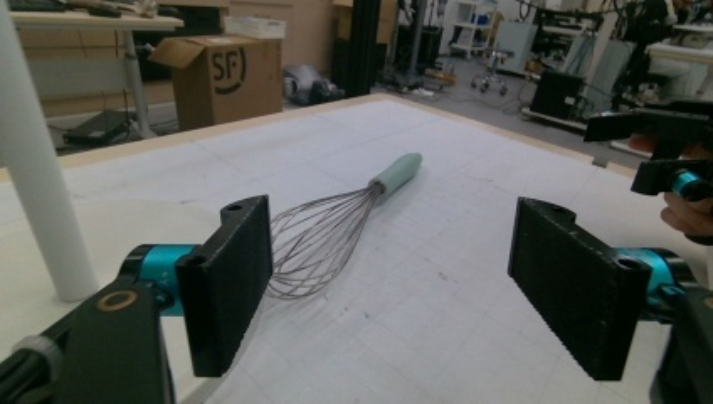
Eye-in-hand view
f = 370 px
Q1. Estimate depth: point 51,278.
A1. Approximately 20.3 cm

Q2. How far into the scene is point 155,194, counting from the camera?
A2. Approximately 33.2 cm

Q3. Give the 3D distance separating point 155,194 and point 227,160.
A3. Approximately 9.5 cm

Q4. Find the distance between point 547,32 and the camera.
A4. Approximately 495.0 cm

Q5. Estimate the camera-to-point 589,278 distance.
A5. Approximately 7.3 cm

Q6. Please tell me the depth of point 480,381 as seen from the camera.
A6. Approximately 20.5 cm

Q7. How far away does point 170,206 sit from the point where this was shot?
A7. Approximately 29.9 cm

